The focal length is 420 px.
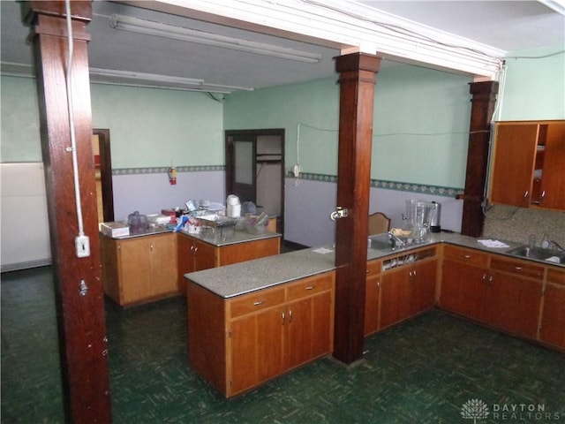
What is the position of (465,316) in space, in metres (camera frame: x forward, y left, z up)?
(4.32, -1.90, -1.09)

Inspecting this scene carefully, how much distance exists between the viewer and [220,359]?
9.67 ft

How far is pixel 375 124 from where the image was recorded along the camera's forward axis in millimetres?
5523

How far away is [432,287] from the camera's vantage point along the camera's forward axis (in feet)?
14.7

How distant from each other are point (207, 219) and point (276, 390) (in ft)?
6.78

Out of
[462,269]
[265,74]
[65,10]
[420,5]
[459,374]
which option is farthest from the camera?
[265,74]

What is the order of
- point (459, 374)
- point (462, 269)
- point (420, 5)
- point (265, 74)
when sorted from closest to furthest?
point (420, 5) < point (459, 374) < point (462, 269) < point (265, 74)

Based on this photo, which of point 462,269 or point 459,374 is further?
point 462,269

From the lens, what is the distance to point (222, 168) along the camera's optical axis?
8125mm

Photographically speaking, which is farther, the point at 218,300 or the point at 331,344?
the point at 331,344

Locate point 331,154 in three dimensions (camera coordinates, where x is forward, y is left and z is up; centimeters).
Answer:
(616, -73, 86)

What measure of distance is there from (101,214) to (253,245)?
17.1 feet

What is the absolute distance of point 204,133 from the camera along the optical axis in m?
7.78

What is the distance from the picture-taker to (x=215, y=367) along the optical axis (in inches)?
119

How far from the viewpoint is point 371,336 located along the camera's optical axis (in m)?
3.96

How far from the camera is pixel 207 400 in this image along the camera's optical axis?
9.82ft

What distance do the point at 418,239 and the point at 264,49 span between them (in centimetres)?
248

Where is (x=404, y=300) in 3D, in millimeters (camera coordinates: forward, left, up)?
(4180, -1230, -892)

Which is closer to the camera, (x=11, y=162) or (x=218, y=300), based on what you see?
(x=218, y=300)

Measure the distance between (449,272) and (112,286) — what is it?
3.67 m

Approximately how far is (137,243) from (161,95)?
3546 millimetres

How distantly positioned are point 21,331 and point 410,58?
436 centimetres

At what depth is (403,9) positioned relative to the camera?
9.37 ft
